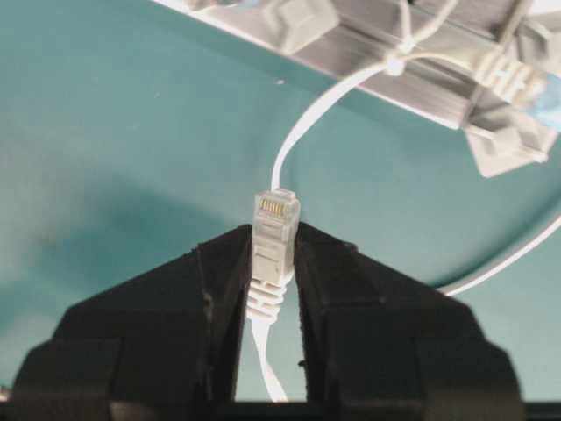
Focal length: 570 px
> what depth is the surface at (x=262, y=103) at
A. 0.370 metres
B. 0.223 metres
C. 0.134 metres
B.
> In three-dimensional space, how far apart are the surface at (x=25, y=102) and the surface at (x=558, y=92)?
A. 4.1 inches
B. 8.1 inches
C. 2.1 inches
B.
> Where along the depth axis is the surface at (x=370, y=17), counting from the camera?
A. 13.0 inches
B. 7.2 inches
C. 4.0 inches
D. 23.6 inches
B.
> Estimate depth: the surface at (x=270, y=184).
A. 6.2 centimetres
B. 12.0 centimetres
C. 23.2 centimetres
C.
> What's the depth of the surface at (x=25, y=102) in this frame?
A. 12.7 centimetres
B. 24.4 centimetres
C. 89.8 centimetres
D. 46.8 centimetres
B.
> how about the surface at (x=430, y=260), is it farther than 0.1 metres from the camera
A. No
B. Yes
B.
